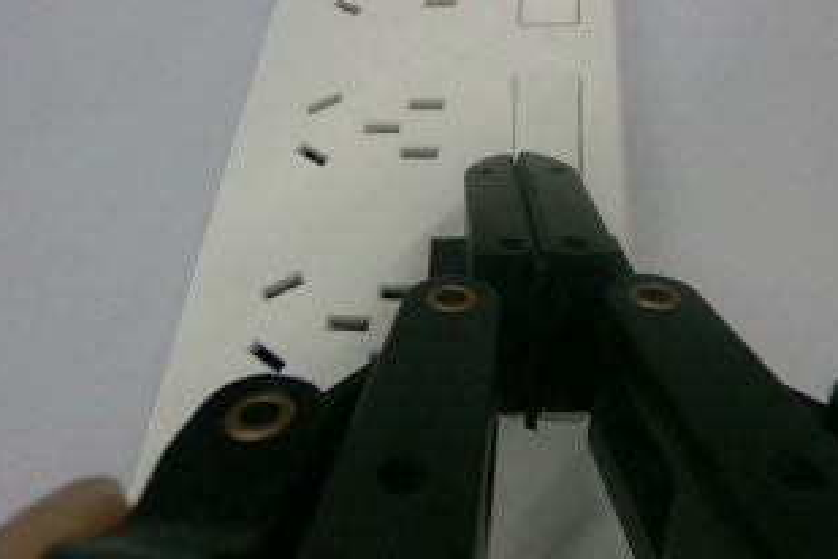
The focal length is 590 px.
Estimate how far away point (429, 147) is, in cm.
13.0
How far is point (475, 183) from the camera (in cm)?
10.2
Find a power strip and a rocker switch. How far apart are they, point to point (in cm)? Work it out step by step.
Power strip: at (359, 126), depth ≈ 13.5 cm
Rocker switch: at (549, 115), depth ≈ 12.9 cm
Offset across the image ≈ 4.3 cm
Depth offset = 13.5 - 12.9 = 0.6 cm
Distance = √(offset across the image² + depth offset²) = √(4.3² + 0.6²) = 4.3 cm
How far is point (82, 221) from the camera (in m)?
0.158
